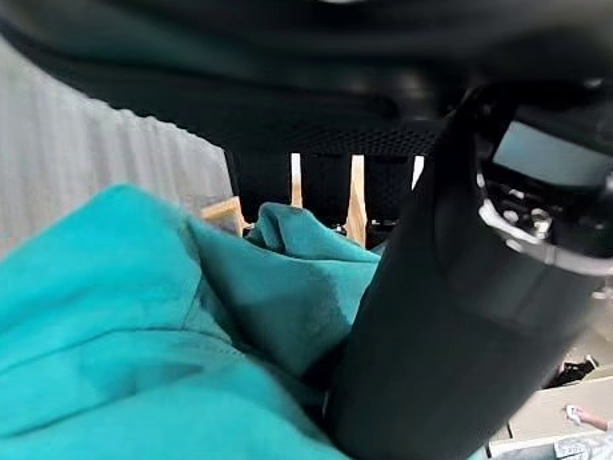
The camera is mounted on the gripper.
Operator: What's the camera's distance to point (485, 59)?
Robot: 58 millimeters
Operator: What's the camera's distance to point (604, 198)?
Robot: 70 millimeters
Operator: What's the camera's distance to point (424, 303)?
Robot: 77 millimeters
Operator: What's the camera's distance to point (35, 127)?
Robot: 870 millimeters
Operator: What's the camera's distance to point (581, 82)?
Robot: 60 millimeters
